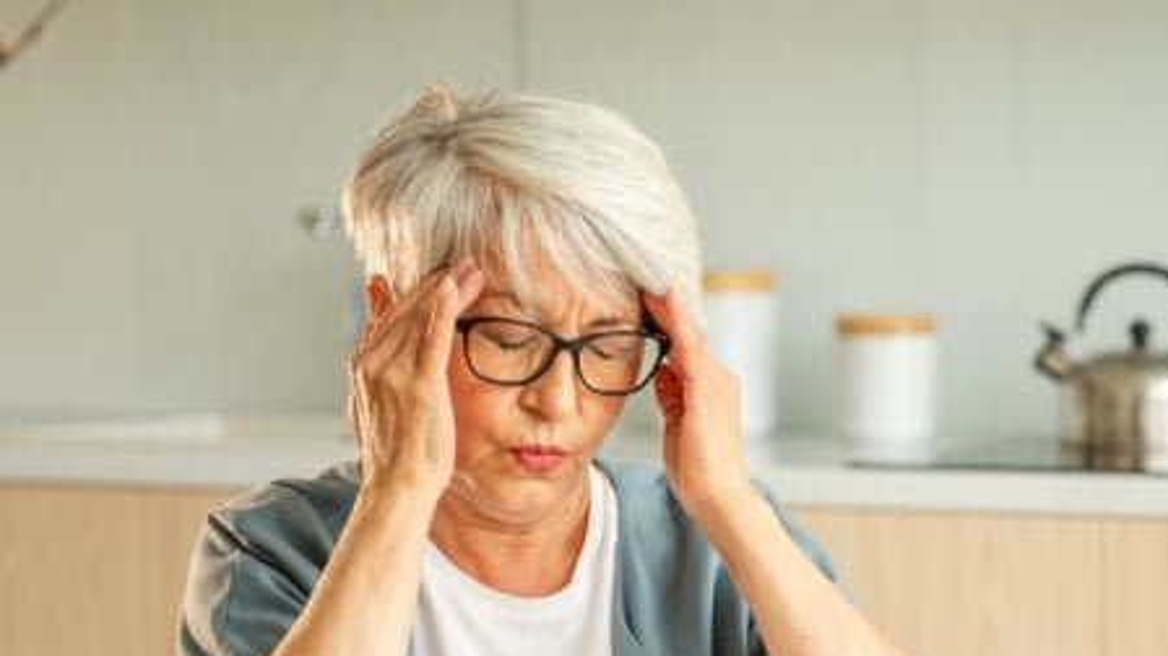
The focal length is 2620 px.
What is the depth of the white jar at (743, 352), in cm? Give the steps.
Opposite edges: (746, 270), (746, 438)
Physical size ≈ 21.9 cm
Apparent size = 438 - 270 = 168 px
Depth = focal length · physical size / apparent size = 2620 · 21.9 / 168 = 341.5 cm
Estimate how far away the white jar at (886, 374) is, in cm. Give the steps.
Opposite edges: (888, 313), (888, 451)
Physical size ≈ 17.5 cm
Apparent size = 451 - 313 = 138 px
Depth = focal length · physical size / apparent size = 2620 · 17.5 / 138 = 332.2 cm
